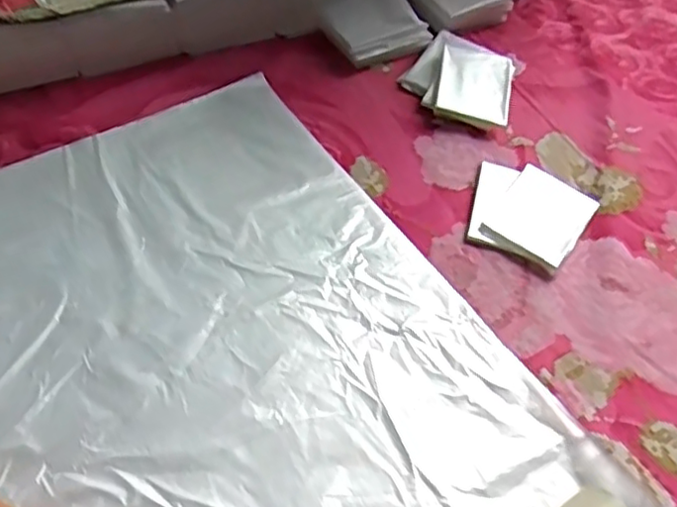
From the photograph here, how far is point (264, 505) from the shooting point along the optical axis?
0.36m

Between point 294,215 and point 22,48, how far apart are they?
0.23 meters

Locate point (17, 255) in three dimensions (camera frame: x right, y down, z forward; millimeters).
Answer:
(-210, 2, 432)

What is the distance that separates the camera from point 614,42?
0.65 m

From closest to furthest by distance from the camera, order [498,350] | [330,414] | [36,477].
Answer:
[36,477], [330,414], [498,350]

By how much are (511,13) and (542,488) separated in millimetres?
465

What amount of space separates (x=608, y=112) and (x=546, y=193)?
13.3cm

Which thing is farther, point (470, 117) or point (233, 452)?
point (470, 117)

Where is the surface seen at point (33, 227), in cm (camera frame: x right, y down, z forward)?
(-20.7, -1.8, 44.7)

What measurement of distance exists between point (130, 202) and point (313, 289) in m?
0.15

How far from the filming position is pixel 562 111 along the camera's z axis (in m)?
0.58

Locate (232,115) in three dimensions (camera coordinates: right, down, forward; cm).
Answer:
(-8.4, -10.9, 52.2)

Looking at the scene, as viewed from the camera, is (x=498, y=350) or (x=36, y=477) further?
(x=498, y=350)

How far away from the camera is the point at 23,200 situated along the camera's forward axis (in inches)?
18.04

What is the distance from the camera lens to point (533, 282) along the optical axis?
470 millimetres

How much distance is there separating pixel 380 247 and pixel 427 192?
69 mm

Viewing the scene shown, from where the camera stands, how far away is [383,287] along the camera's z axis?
17.66 inches

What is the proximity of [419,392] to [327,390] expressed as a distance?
0.06 metres

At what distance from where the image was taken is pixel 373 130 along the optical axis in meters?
0.55

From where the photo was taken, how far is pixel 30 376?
0.38m

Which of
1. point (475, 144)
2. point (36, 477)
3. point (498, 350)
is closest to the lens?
point (36, 477)

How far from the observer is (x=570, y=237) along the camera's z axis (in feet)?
1.62

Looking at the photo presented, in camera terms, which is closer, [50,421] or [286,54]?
[50,421]
